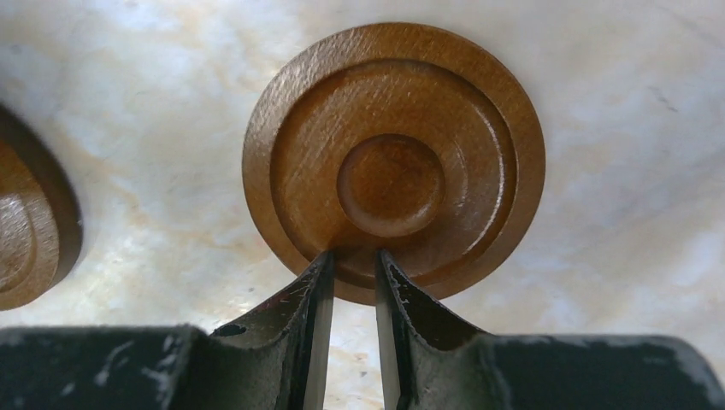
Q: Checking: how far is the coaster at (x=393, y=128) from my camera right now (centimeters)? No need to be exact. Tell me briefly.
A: Measured from the camera, the coaster at (x=393, y=128) is 13cm away.
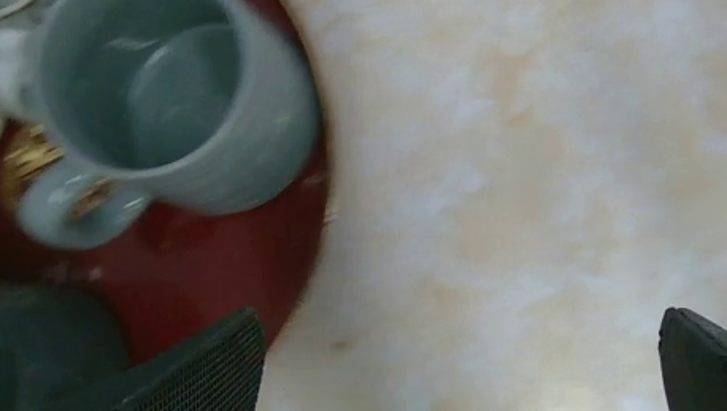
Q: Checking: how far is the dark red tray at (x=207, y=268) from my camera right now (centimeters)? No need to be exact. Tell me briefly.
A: Measured from the camera, the dark red tray at (x=207, y=268) is 36cm away.
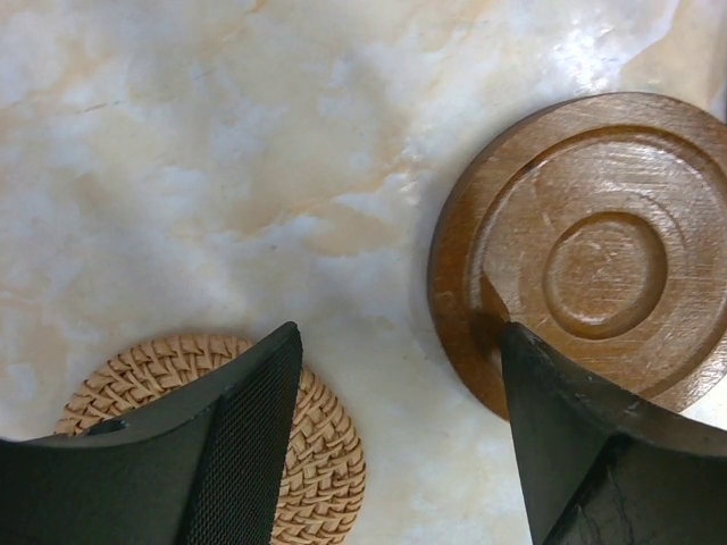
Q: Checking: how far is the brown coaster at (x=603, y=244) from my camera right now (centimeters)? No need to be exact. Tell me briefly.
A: Measured from the camera, the brown coaster at (x=603, y=244) is 14cm away.
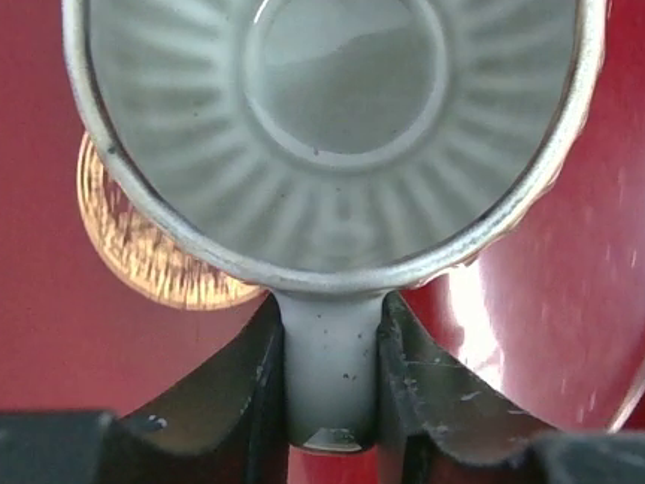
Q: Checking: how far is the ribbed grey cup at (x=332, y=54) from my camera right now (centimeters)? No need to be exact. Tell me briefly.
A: Measured from the camera, the ribbed grey cup at (x=332, y=54) is 14cm away.
